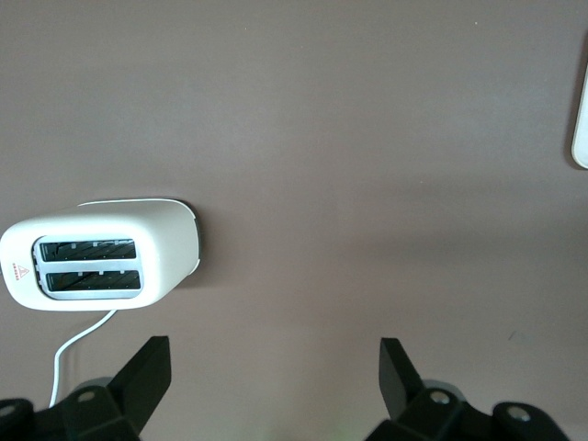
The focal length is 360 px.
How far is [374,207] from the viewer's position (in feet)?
1.896

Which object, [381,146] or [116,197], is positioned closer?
[381,146]

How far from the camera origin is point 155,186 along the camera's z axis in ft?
1.938

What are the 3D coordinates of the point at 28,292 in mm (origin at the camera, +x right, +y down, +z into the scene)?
(-359, 91, 472)

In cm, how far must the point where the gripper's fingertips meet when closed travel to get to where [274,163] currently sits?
44.0

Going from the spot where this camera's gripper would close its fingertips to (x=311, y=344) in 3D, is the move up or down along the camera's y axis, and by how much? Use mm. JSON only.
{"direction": "down", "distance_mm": 151}

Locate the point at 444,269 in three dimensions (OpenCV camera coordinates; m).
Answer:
(0.246, 0.075, 0.591)

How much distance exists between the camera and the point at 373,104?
54.8 cm

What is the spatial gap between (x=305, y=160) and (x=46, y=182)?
0.441 metres

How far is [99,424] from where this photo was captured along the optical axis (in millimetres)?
90

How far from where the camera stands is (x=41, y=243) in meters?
0.461

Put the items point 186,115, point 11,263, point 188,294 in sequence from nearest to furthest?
point 11,263 < point 186,115 < point 188,294

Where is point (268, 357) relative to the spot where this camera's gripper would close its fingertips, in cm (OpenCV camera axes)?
(-4.0, 17.8, 47.5)

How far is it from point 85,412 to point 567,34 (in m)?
0.698

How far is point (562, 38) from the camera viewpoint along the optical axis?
1.695 feet

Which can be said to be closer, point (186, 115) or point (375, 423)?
point (186, 115)

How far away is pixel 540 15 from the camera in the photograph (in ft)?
1.682

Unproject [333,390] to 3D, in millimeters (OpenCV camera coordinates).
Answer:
(67, 301, 644)

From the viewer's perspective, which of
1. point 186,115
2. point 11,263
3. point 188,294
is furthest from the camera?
point 188,294

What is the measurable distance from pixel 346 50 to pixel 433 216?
0.959 feet

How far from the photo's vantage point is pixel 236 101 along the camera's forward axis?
1.830 feet

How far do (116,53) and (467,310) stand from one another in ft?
2.323

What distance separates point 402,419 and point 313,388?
1.980ft

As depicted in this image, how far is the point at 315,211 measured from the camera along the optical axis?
58.5cm

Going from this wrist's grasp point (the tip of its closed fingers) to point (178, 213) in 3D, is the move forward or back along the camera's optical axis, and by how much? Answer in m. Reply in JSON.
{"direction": "forward", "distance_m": 0.384}

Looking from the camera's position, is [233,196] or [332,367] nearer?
[233,196]

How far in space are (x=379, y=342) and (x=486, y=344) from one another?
0.183 metres
